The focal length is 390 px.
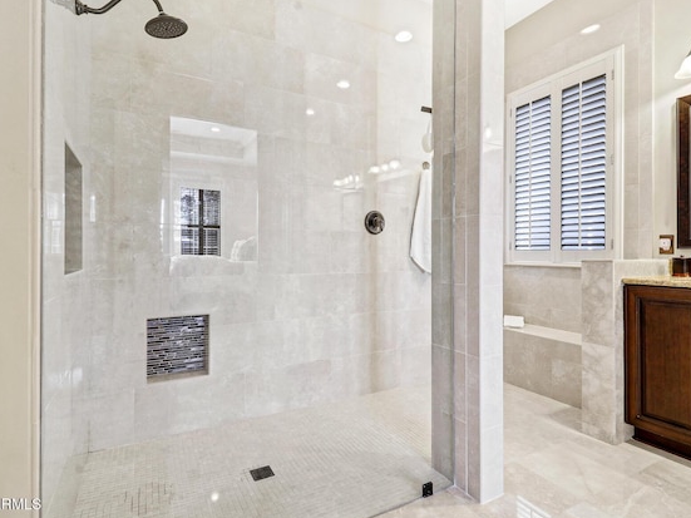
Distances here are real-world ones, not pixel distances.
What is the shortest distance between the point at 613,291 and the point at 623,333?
0.82 feet

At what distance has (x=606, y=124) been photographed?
286cm

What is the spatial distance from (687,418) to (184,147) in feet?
9.52

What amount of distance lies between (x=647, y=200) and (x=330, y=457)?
2657 millimetres

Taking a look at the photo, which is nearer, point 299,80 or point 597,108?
point 299,80

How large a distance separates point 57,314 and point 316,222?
1.38 meters

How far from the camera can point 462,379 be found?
1750 millimetres

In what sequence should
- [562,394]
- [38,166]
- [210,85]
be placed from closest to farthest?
[38,166] < [210,85] < [562,394]

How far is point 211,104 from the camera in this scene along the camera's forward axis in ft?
6.71

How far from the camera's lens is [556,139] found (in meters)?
3.18

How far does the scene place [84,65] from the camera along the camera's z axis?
1636mm

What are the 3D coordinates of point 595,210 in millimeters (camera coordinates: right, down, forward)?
(1882, -368, 2937)

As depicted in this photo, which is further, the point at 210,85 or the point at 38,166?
the point at 210,85

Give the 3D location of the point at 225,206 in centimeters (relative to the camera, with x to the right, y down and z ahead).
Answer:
(-64, -28, 205)

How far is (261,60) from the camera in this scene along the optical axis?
85.1 inches

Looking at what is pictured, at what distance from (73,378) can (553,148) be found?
11.6 ft

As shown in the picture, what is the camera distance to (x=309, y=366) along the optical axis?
2290 millimetres

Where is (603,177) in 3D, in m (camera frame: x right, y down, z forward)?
(1.91, -0.60, 2.88)

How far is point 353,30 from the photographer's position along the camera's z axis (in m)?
2.36

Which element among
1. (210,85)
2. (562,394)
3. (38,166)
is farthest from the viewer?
(562,394)

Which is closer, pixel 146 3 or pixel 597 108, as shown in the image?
pixel 146 3

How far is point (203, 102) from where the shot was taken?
2.03 m

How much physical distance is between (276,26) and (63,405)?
82.3 inches
